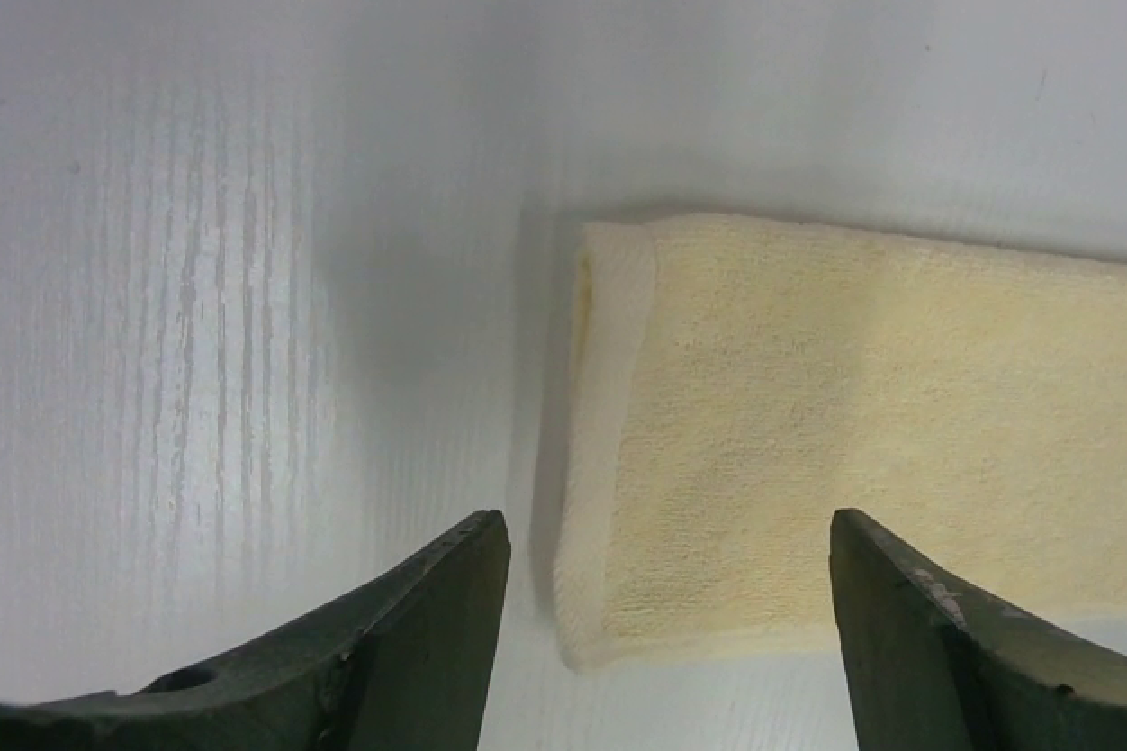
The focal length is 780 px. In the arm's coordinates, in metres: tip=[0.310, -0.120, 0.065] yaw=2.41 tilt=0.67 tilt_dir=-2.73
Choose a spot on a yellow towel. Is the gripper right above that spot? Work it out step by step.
Yellow towel: pixel (1064, 409)
Spot straight below the gripper: (599, 444)
Gap right in the picture: about 0.153 m
Gap up in the picture: about -0.003 m
Picture right, in the arm's axes = (cos(yaw), sin(yaw)) = (cos(2.41), sin(2.41)) = (-0.744, 0.668)
Picture up, in the arm's axes = (-sin(yaw), cos(yaw)) = (-0.668, -0.744)
Move = gap right * picture right + gap up * picture up = 0.153 * (-0.744, 0.668) + (-0.003) * (-0.668, -0.744) = (-0.112, 0.104) m
New position = tip + move = (0.310, -0.120) + (-0.112, 0.104) = (0.198, -0.016) m
Distance to move = sqrt((-0.112)^2 + 0.104^2) = 0.153 m
Lined up (within 0.02 m)? 0.153 >= 0.02, so no
